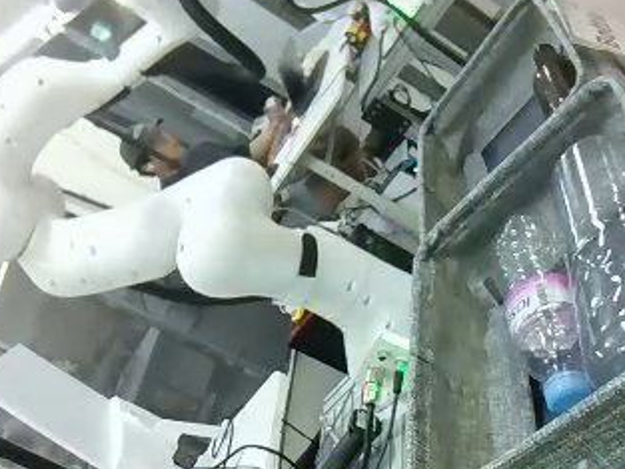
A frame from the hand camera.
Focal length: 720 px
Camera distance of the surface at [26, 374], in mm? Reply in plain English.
Looking through the camera, the surface at [26, 374] is about 1240 mm away.
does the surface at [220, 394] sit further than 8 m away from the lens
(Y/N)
N
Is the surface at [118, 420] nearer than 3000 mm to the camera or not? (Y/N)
Y
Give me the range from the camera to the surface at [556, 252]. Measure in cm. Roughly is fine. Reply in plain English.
From the lens, the surface at [556, 252] is about 52 cm away.
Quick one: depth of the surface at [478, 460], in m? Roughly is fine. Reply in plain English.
The camera sees the surface at [478, 460] at a depth of 0.46 m.
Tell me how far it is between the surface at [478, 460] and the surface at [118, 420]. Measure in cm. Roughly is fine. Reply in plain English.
The segment joining the surface at [478, 460] and the surface at [118, 420] has a length of 98 cm.
